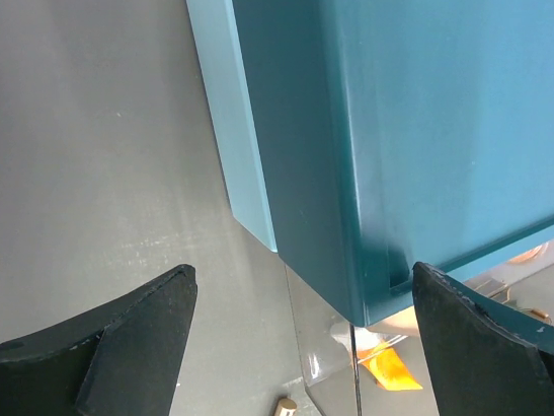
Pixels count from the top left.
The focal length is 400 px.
What's nearer the camera in this picture, the spot at x=235, y=331 or the spot at x=33, y=58?
Answer: the spot at x=33, y=58
Which of the spot at x=34, y=68 or the spot at x=35, y=349 is the shorter distance from the camera?
Answer: the spot at x=35, y=349
camera to the spot at x=81, y=96 distance pls
Answer: approx. 23.2 cm
How far does the camera sit from the spot at x=131, y=357?
Answer: approx. 9.6 cm
Does the spot at x=83, y=193 lie beyond 41 cm of the camera?
Answer: no
If you stretched a string from the spot at x=83, y=193 straight to the spot at x=33, y=58, how long would it be?
Answer: approx. 7.6 cm
